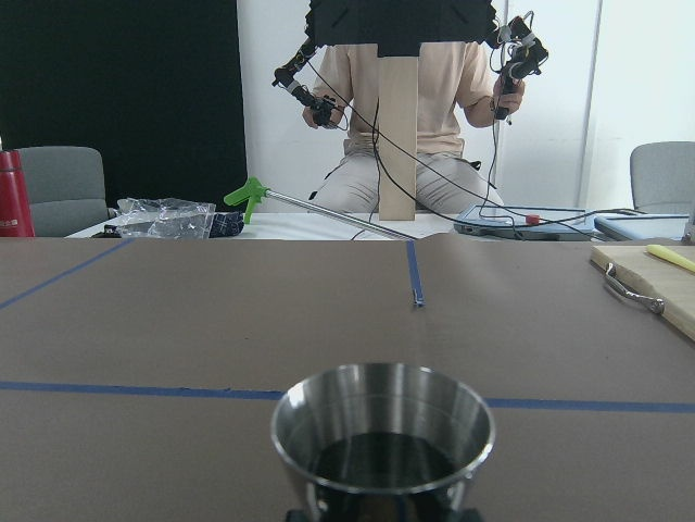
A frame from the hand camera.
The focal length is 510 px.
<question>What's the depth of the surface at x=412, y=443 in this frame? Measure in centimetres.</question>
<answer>Around 19.4 cm</answer>
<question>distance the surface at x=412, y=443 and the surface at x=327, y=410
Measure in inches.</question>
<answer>Around 1.4 in</answer>
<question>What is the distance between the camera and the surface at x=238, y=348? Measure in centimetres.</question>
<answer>Around 39.9 cm</answer>
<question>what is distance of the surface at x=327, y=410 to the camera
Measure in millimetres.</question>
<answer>Around 191 mm</answer>
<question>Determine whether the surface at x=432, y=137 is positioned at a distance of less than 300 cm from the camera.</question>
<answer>Yes</answer>
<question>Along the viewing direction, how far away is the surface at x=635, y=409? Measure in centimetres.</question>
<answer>Around 31.0 cm</answer>
